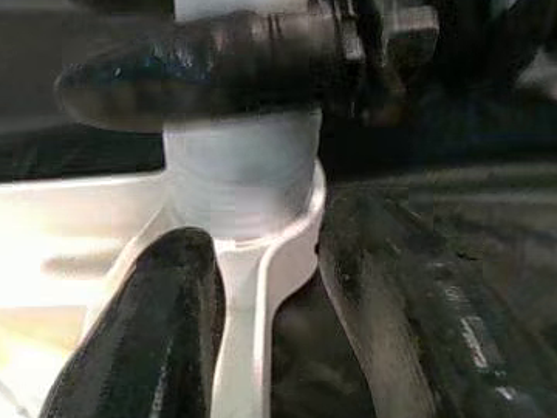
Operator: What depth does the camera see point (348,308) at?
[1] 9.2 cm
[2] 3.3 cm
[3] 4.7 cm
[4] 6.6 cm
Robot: [1]
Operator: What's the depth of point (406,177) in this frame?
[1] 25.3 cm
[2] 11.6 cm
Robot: [1]
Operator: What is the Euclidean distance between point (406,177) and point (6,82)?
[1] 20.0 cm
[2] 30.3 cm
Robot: [1]
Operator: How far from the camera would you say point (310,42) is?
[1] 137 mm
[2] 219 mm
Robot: [1]
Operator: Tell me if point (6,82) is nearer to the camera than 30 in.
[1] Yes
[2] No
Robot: [1]
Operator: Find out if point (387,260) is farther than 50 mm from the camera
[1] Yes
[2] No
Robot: [1]
